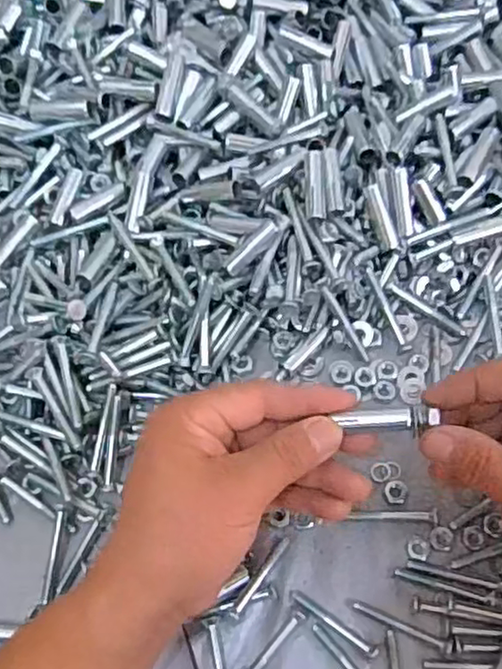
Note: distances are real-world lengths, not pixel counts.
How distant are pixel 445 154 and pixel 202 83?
0.169m

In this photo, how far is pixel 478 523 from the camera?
35.0cm

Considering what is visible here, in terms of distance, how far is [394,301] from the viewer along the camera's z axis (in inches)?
16.57

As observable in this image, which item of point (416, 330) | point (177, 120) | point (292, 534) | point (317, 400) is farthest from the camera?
point (177, 120)

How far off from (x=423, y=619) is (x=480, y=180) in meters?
0.268

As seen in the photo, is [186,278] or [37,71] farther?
[37,71]

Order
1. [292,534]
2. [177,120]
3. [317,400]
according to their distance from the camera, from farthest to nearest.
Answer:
[177,120], [292,534], [317,400]

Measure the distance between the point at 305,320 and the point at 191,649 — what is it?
0.205m

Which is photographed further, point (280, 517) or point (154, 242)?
point (154, 242)

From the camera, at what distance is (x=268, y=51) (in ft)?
1.650

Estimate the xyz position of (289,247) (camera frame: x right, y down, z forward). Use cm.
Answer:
(2.5, -4.8, 41.6)

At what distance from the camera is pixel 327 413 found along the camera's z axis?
12.14 inches

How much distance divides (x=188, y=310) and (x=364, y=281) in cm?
11.0

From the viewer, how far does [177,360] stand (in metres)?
0.397

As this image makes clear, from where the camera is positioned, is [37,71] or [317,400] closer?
[317,400]

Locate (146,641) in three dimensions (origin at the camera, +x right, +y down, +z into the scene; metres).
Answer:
(-0.046, 0.135, 0.271)

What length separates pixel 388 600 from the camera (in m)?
0.335

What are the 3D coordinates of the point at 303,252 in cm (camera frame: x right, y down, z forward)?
(3.3, -4.6, 41.4)

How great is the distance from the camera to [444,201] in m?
0.424

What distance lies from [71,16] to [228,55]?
0.119m

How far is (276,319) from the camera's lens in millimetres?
415

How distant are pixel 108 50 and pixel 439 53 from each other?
228 millimetres

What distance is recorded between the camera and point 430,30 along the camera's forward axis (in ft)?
1.668
